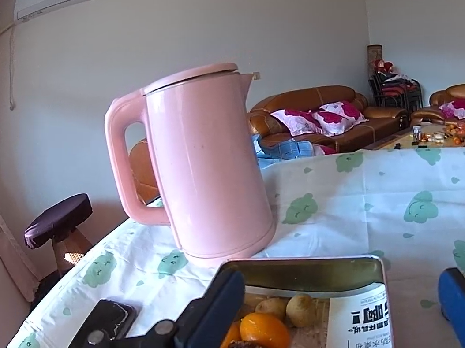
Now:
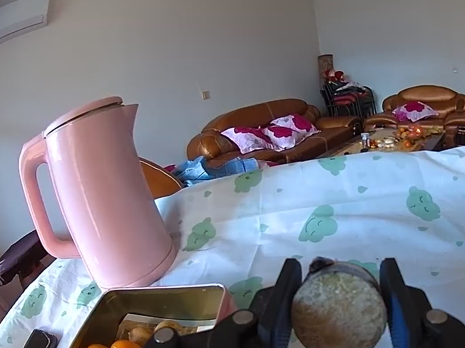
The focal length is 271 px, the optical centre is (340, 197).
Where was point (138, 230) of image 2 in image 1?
[249, 199]
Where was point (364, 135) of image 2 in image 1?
[416, 128]
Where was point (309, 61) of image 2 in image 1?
[357, 50]
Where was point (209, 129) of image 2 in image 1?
[258, 109]
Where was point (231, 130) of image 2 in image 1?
[281, 112]
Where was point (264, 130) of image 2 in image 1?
[314, 114]
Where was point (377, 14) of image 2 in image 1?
[428, 9]
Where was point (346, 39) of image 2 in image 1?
[396, 31]
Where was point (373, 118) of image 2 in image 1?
[421, 112]
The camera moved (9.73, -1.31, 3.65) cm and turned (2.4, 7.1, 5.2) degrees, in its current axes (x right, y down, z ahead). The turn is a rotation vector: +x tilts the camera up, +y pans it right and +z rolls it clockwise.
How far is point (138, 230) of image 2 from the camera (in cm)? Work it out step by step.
Match in image 1: (249, 199)
Lens distortion: too large to triangulate
Depth ≈ 25.5 cm
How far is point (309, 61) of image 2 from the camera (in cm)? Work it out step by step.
Match in image 1: (357, 50)
Lens distortion: too large to triangulate
Depth ≈ 405.8 cm
